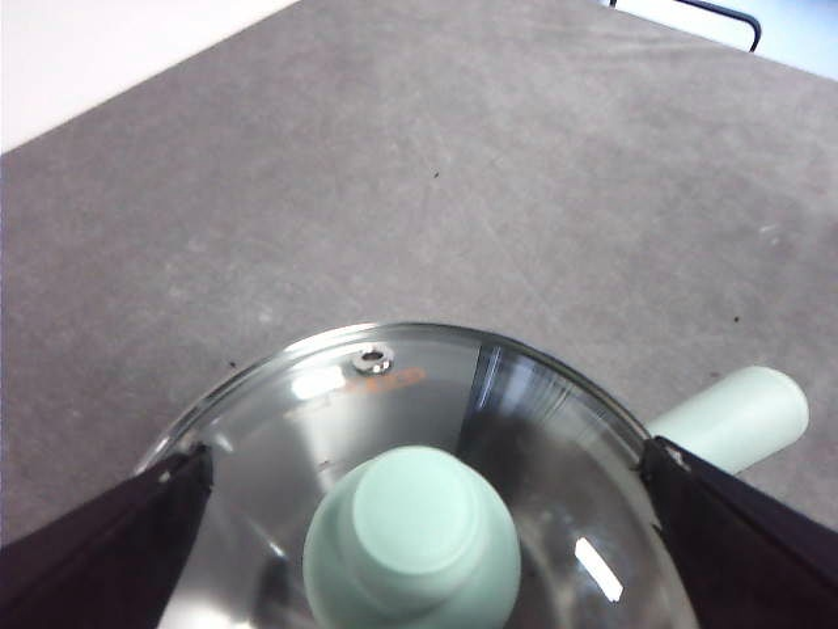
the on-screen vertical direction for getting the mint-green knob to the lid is up
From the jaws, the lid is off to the left as seen in the photo.
